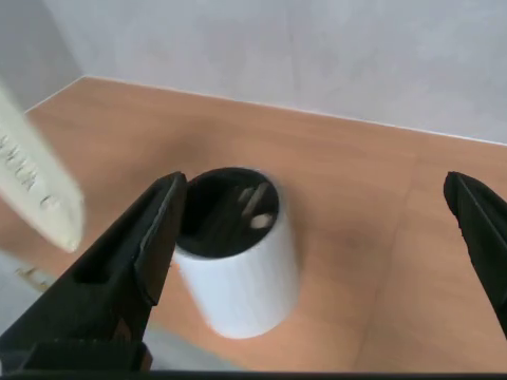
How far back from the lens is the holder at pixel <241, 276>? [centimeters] 39.8 cm.
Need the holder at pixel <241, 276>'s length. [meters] 0.244 m.
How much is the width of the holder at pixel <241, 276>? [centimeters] 14.3 cm.
